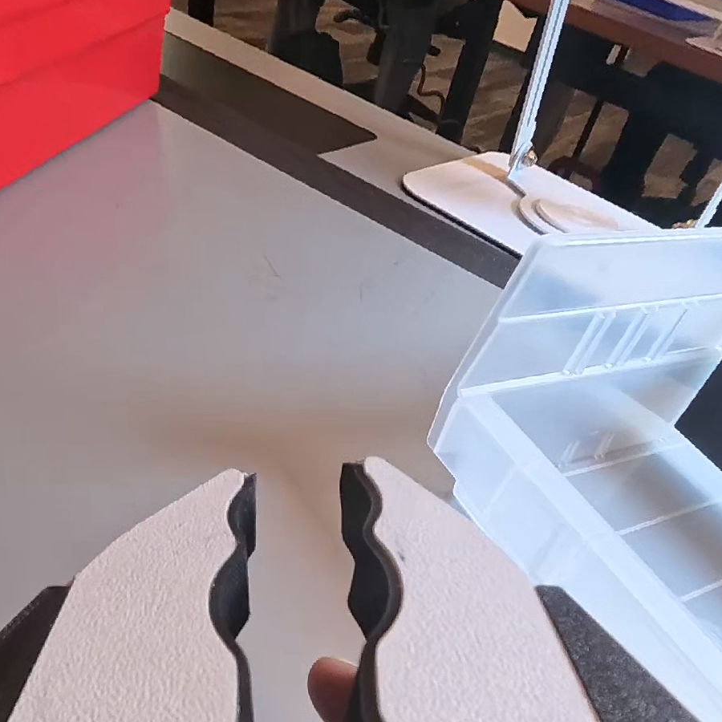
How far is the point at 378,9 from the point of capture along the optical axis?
2069mm

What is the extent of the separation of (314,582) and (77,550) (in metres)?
0.08

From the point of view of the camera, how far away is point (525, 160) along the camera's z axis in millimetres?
564

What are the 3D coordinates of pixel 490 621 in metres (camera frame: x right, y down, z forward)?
(0.017, 0.036, 0.084)

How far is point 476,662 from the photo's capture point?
0.08 meters

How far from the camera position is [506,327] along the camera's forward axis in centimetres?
22.4

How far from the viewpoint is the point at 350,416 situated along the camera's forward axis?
11.34 inches

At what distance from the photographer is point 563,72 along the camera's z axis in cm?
173.7

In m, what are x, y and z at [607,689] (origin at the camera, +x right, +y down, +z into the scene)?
(0.030, 0.040, 0.073)

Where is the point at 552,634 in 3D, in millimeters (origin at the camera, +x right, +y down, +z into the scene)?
(25, 37, 82)

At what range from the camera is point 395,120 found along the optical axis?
640mm

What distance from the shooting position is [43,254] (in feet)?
1.09

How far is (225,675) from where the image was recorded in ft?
0.23
